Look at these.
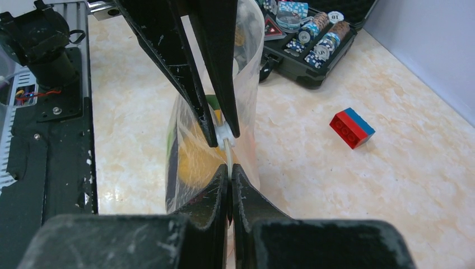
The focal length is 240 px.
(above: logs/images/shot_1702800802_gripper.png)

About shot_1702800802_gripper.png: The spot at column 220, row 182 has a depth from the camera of 11.0 centimeters.
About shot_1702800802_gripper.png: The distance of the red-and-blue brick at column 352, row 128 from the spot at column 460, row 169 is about 21.1 centimeters.
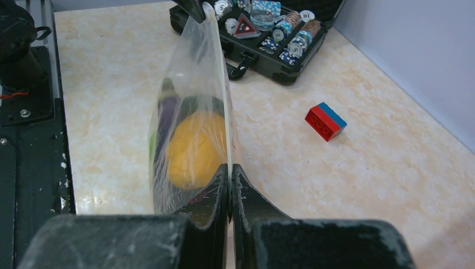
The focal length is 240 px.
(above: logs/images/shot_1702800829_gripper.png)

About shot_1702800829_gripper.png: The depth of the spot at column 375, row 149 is 46.2 centimeters.
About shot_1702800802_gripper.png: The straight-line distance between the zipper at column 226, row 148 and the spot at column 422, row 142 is 48.3 centimeters.
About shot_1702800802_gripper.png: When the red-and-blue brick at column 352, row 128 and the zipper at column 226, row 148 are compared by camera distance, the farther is the red-and-blue brick.
